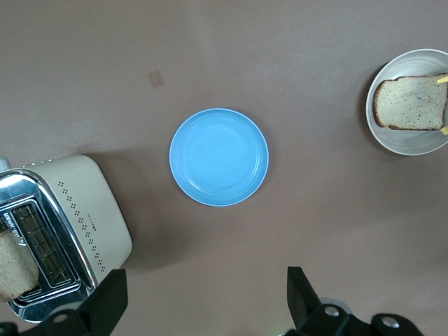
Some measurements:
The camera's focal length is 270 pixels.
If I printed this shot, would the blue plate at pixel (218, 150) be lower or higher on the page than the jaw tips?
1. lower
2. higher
2
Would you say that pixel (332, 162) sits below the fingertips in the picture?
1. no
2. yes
1
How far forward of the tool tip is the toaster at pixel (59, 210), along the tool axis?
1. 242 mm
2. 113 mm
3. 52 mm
1
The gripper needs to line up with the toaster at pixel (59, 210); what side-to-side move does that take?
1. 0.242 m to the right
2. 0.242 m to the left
2
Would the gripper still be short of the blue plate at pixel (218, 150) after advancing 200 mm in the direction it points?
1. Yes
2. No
1
